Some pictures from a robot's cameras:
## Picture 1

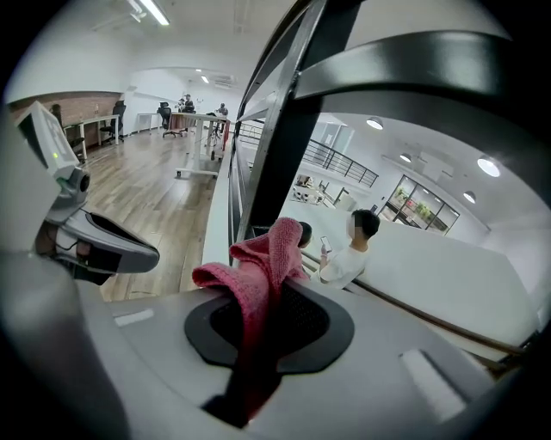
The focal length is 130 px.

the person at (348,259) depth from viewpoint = 33 in
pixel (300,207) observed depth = 98 in
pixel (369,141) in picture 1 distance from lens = 165 in
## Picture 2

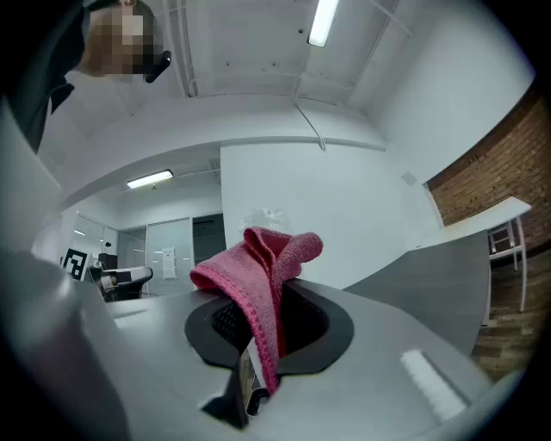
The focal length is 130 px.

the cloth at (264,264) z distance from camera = 4 in
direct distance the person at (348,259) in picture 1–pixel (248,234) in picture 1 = 37 in
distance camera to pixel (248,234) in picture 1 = 7 in
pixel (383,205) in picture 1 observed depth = 206 in
